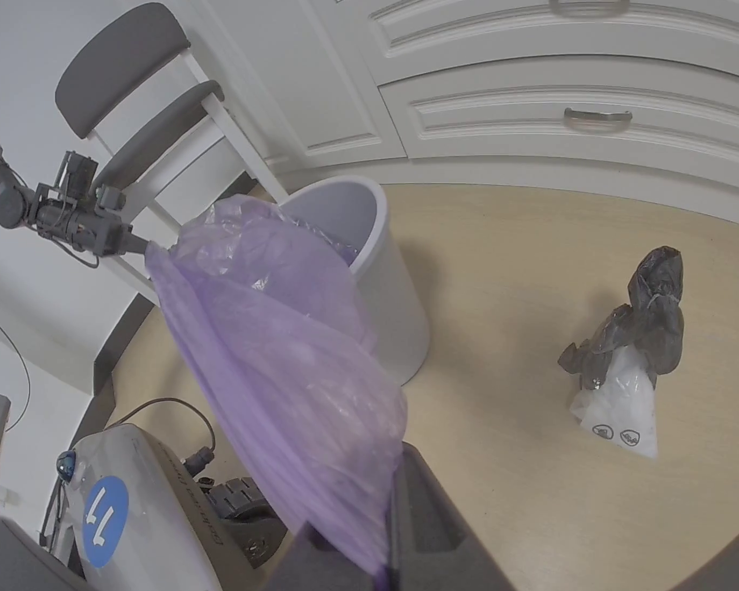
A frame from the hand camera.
1. Which one is less deep in the scene, the surface at x=534, y=71 or the surface at x=161, y=216?
The surface at x=534, y=71.
2. Depth reading at the surface at x=616, y=283?
32.4 cm.
3. In this picture, how far from the camera is the surface at x=431, y=327?
43.2 cm.
4. At what distance from the camera does the surface at x=632, y=309 appear?
20.1 cm.
5. How far from the camera would you say the surface at x=511, y=531 is?
22.4 cm.
6. distance camera the surface at x=183, y=422
54.8 cm.
7. Find the distance between the surface at x=183, y=422 and the surface at x=431, y=327.
60.2 cm.
